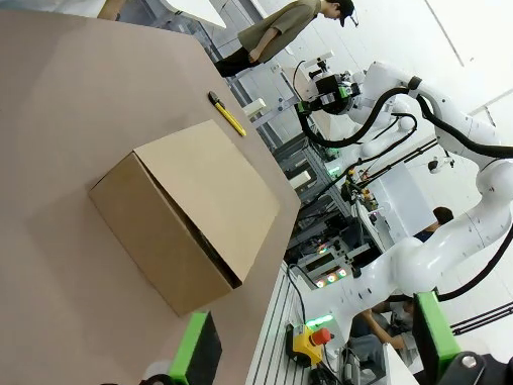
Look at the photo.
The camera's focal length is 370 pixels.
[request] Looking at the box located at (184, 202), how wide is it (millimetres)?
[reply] About 183 mm.
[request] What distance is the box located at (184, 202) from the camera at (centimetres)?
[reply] About 37.1 cm.
